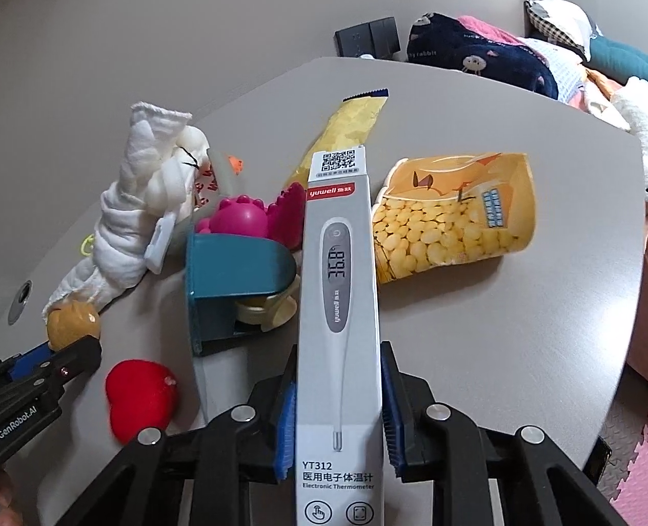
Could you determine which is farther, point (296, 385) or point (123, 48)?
point (123, 48)

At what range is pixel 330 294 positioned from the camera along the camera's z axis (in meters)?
0.102

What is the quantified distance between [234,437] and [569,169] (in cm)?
26.3

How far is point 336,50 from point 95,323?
1.797 ft

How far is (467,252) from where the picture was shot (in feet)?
0.399

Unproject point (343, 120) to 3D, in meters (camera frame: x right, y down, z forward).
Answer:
(0.014, -0.112, 0.228)

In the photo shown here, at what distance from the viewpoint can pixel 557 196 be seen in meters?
0.166

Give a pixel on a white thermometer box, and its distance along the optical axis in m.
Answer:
[340,248], 0.109 m

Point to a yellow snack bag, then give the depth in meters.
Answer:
[453,217], 0.128 meters

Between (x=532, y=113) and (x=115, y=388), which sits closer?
(x=115, y=388)

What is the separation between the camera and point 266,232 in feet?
0.532

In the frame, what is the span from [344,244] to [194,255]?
0.062 meters

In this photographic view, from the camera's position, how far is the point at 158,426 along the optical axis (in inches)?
4.74

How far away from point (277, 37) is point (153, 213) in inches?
15.11

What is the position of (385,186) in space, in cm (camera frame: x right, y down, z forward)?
(3.5, -4.4, 17.4)

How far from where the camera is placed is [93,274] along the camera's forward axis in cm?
17.6

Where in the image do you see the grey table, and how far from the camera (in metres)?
(520, 340), 0.120 metres

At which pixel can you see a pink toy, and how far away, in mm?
[243, 217], 157 mm

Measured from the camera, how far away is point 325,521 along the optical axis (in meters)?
0.065

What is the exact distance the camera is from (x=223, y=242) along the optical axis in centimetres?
13.3

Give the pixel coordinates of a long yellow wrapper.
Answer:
(345,130)
